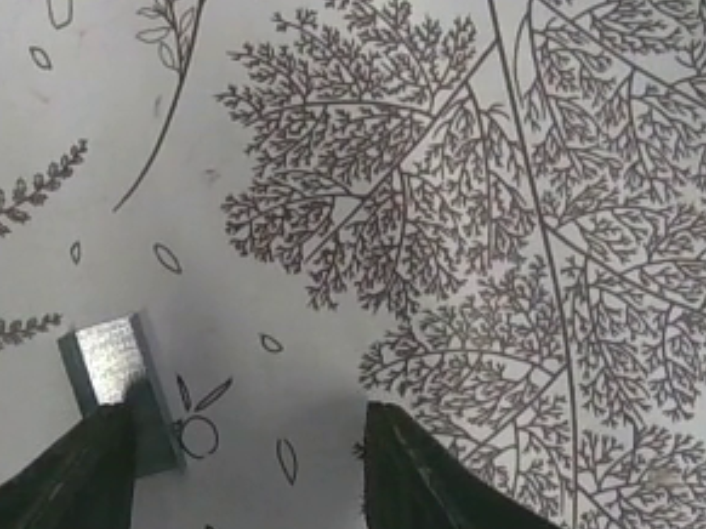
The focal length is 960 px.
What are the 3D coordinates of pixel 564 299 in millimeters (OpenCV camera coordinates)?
(33, 6, 154)

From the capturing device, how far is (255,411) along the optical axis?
15.3 cm

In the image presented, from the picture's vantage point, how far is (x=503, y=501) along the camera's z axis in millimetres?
103

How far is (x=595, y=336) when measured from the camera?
6.10 inches

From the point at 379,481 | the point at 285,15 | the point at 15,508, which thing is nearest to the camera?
the point at 15,508

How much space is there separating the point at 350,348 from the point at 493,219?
0.030 metres

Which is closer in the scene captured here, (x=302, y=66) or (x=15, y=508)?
(x=15, y=508)

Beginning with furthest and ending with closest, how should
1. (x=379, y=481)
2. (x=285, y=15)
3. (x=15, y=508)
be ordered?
(x=285, y=15), (x=379, y=481), (x=15, y=508)

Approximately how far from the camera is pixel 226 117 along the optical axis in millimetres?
150

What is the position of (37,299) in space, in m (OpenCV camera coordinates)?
(-0.051, 0.006, 0.150)

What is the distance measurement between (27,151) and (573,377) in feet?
0.309

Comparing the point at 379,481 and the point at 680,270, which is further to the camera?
the point at 680,270

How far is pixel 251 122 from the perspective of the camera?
15.0 centimetres

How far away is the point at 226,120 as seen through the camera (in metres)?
0.150

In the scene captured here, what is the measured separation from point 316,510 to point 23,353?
55 mm

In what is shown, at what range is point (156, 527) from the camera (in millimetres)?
154

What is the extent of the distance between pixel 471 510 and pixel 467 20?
0.081m

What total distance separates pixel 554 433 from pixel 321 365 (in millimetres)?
39

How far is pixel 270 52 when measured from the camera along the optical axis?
14.9cm

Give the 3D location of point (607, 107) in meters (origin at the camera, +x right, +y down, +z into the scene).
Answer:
(0.039, -0.024, 0.152)

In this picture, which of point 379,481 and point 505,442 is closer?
point 379,481

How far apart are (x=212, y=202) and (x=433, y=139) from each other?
0.036 metres

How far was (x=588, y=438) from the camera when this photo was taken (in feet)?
0.513
